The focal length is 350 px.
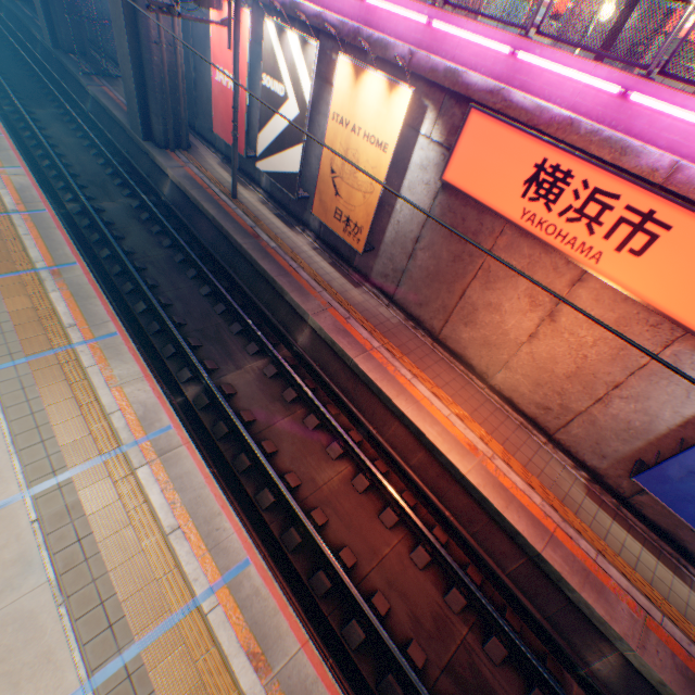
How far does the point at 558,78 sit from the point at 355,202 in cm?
536

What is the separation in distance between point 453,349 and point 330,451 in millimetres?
4706

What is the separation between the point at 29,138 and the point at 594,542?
84.1 ft

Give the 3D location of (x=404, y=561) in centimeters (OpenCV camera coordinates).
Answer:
(124, 468, 758)

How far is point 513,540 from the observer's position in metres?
7.68

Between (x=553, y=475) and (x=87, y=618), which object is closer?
(x=87, y=618)

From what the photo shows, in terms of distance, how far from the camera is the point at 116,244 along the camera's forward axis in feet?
38.8

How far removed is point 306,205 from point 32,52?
27.8 metres

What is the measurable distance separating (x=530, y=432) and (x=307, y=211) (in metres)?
10.6

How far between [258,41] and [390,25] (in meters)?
5.66

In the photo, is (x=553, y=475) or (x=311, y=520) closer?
(x=311, y=520)

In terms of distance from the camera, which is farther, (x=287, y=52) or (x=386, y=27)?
(x=287, y=52)

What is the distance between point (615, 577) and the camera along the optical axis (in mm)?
7195

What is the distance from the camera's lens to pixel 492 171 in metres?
7.75

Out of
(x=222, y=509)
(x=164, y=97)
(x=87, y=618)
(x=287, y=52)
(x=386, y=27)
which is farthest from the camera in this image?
(x=164, y=97)

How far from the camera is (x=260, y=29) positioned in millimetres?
11641

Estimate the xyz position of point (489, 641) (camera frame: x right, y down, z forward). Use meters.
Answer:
(2.80, 5.80, 6.87)

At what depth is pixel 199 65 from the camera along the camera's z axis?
1516 cm

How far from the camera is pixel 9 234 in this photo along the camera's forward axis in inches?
381

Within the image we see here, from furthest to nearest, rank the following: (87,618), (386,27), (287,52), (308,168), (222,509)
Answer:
(308,168)
(287,52)
(386,27)
(222,509)
(87,618)

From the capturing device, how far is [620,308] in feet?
23.0

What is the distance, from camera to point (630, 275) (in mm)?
6598

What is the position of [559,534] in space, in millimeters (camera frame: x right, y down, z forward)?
(4615, 4072, 7555)
